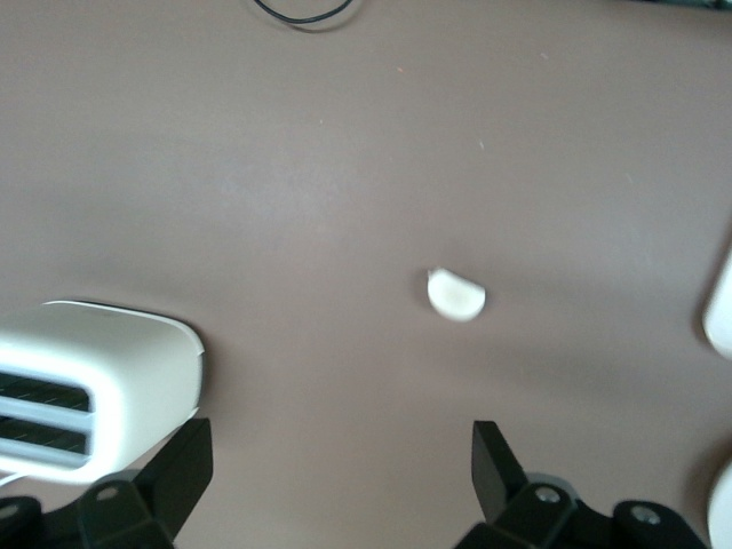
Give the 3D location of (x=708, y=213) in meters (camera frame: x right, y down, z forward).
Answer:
(0.367, -0.072, 0.476)

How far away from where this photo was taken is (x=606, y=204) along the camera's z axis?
485 millimetres

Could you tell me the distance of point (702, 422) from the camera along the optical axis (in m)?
0.498

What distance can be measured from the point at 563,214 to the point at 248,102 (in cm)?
37.9

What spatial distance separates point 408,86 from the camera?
1.615 ft

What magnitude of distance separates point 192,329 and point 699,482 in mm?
620

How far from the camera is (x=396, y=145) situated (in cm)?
50.0

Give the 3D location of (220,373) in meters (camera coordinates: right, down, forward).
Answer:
(-0.184, 0.116, 0.545)

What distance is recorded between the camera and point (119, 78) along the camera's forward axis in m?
0.521

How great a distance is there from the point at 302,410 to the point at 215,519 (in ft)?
0.627

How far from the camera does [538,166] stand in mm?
488

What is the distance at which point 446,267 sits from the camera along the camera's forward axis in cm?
50.9

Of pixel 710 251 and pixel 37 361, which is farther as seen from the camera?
pixel 710 251

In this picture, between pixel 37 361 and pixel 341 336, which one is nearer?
pixel 37 361

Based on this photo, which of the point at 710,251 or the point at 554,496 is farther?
the point at 710,251

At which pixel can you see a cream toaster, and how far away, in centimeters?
(92, 384), 39.5 centimeters

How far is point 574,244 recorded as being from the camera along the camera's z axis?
49.2 centimetres

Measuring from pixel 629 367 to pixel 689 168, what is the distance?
0.743 feet
